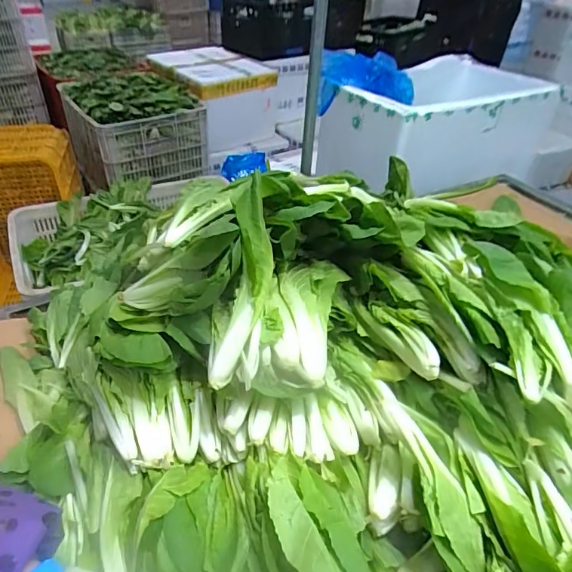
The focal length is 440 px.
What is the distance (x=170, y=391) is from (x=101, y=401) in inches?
2.91

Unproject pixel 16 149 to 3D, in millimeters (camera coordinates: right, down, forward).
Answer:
(-810, -405, 1306)

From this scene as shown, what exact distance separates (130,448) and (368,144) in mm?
987

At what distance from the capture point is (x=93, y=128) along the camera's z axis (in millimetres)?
1349

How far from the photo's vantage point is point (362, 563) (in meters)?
0.324

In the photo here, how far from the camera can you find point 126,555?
0.353 meters

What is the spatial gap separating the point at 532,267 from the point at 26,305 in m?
0.663

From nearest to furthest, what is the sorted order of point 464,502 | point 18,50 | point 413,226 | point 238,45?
point 464,502 < point 413,226 < point 18,50 < point 238,45

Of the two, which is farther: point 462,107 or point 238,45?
point 238,45

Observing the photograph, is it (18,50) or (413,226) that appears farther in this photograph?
(18,50)

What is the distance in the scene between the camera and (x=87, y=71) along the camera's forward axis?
65.38 inches

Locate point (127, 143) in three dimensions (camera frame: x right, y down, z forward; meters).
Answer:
(-0.502, -0.440, 1.402)

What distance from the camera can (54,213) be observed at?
3.612 feet

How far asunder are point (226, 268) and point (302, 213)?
110 millimetres

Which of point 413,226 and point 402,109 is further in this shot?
point 402,109

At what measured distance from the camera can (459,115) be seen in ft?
3.617

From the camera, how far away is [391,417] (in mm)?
386

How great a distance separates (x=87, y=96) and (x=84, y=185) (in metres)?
0.424

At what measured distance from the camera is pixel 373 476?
15.76 inches

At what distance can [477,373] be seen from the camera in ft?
1.317

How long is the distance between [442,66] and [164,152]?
871 mm

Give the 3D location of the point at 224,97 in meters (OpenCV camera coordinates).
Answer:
(-0.268, -0.779, 1.943)

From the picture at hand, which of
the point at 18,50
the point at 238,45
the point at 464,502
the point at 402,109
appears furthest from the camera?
the point at 238,45
